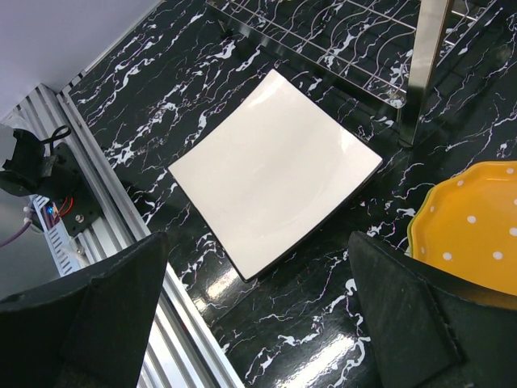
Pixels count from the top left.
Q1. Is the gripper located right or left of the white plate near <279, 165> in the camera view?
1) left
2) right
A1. 1)

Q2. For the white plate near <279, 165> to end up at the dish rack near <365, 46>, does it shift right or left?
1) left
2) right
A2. 2)

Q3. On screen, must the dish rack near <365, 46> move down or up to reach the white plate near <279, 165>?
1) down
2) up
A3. 1)

